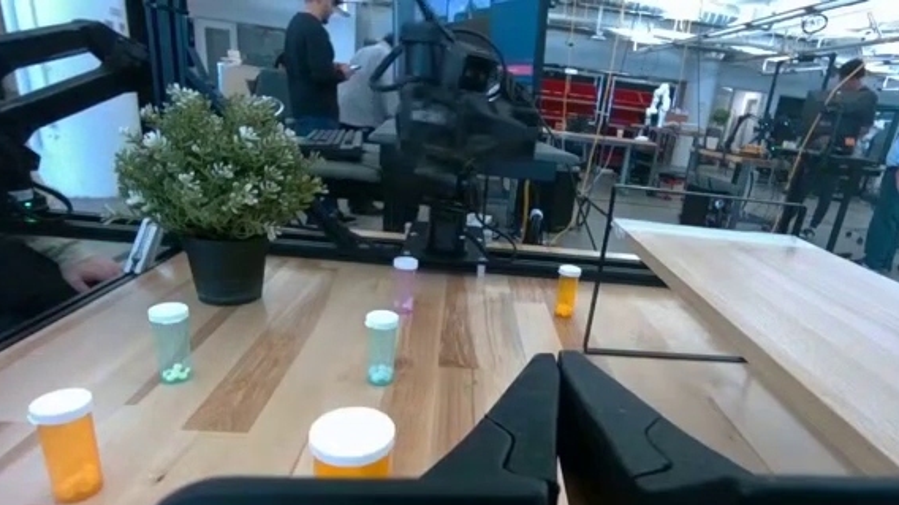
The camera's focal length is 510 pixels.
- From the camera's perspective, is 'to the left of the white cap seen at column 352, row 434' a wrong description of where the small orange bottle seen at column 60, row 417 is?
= no
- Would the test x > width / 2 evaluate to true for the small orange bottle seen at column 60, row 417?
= no
